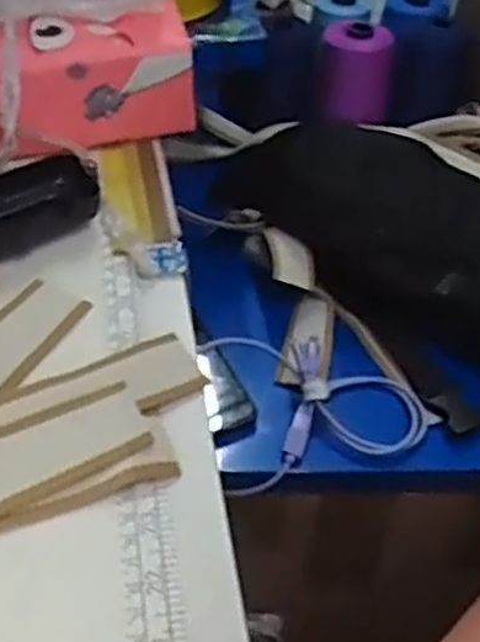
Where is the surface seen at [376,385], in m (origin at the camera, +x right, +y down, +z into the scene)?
(0.098, 0.045, 0.614)

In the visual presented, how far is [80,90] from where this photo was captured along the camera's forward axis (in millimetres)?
491

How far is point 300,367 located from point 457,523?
0.164 meters

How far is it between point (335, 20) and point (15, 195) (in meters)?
0.452

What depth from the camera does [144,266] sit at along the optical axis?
1.488ft

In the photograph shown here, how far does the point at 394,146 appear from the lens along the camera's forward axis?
2.322 ft

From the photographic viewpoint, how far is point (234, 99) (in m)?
0.811

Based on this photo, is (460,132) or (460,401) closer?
(460,401)

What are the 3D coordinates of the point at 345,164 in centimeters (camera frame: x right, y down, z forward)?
(8.8, -13.1, 69.0)

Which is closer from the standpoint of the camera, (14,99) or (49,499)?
(49,499)

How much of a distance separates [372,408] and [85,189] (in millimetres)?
256

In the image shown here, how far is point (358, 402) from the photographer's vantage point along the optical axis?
1.958 ft

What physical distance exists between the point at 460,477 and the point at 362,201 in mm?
225

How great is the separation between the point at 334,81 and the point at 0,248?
0.444m

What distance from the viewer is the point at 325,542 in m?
0.648

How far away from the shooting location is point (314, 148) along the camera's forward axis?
0.712 m

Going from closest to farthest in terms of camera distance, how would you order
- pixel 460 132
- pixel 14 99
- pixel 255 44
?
pixel 14 99
pixel 255 44
pixel 460 132

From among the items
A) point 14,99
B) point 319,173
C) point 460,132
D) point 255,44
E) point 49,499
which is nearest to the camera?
point 49,499

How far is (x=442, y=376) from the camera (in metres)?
0.613

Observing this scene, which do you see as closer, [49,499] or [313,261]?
[49,499]

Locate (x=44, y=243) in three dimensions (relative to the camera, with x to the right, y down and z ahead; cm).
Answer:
(-11.3, -4.5, 46.9)

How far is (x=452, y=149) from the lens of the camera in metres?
0.740

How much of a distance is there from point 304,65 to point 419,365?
33.2cm
